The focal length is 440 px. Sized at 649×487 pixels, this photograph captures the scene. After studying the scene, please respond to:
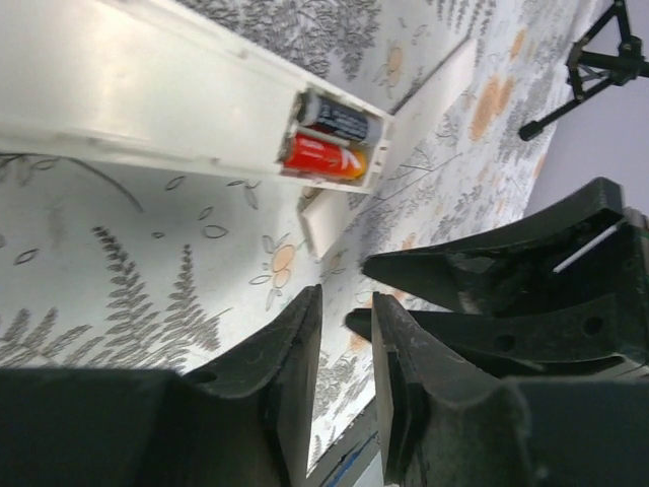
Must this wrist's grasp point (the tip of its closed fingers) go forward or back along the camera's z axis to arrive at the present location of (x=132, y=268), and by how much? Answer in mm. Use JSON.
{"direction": "back", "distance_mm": 31}

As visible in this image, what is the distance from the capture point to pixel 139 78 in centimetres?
7.4

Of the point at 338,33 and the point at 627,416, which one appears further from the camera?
the point at 338,33

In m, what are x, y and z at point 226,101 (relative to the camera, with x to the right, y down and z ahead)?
(-0.020, -0.029, 0.090)

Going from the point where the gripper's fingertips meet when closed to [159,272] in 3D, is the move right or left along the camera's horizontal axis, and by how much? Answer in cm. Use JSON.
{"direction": "left", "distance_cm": 5.5}

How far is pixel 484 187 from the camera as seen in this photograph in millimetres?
395

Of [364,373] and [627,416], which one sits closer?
[627,416]

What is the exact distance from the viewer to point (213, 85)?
8.6cm

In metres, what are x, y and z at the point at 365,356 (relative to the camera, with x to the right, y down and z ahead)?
(0.030, 0.080, 0.308)

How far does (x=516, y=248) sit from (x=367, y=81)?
9.5 cm

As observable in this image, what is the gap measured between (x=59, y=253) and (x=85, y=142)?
4.0 centimetres

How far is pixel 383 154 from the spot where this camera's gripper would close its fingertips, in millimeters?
55

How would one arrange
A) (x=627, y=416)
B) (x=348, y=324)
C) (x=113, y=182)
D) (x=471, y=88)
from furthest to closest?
(x=471, y=88), (x=348, y=324), (x=113, y=182), (x=627, y=416)

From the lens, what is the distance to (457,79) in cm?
23.7

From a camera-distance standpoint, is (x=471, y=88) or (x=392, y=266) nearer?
(x=392, y=266)

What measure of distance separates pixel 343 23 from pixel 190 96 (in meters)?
0.09

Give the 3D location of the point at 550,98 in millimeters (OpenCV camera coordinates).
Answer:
(262, -167, 486)

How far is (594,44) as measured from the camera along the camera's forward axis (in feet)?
1.43

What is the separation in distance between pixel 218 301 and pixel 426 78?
0.15 m

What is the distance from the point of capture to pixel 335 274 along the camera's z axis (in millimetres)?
216

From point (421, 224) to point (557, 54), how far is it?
0.28 metres

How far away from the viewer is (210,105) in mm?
87

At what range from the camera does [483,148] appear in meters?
0.34

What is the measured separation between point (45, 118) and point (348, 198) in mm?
136

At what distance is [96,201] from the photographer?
10.3cm

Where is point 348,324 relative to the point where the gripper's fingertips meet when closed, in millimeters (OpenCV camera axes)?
(3, 18, 58)

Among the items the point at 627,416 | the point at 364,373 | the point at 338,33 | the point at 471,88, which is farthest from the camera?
the point at 364,373
